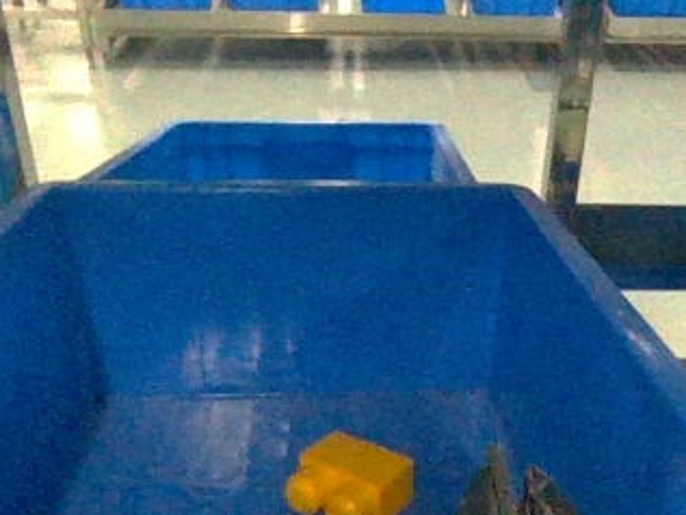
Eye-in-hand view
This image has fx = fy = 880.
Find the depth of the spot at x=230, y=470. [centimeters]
Roughly 58.5 centimeters.
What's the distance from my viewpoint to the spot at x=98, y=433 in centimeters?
Maybe 63.2 centimeters.
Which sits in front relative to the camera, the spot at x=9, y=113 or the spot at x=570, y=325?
The spot at x=570, y=325.
